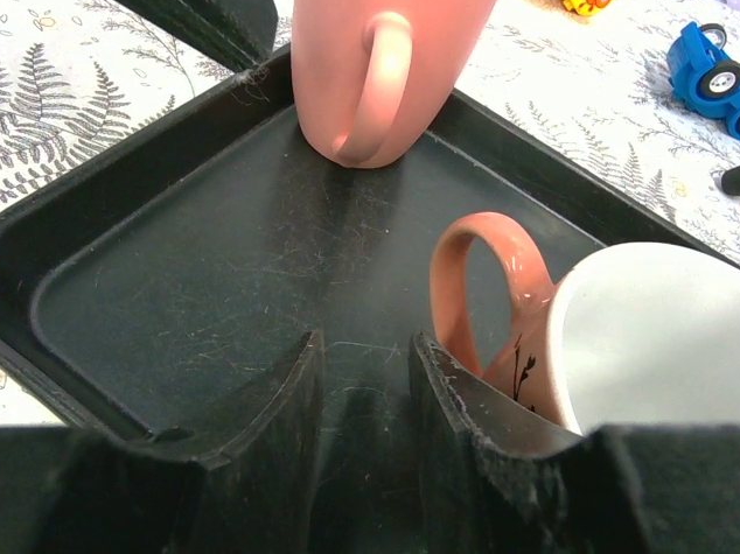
Which way would a fan aimed from the pink glazed mug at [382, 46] at the blue toy car push the air, left or right as seen by the camera?
right
Which side should I shove the blue toy car from, right or left, so it slides out of the frame across the more distant side edge?
right
With fake shallow focus locked on the nearest part of the scene, which of the pink glazed mug or the blue toy car would look softer?
the blue toy car
In the OpenGL convention, where the camera looks down the negative z axis, which object has a z value nearer to zero, the pink glazed mug or the blue toy car?
the pink glazed mug
Compared with the right side of the image, does the left side show more or less of the black tray at [209, 245]?
more
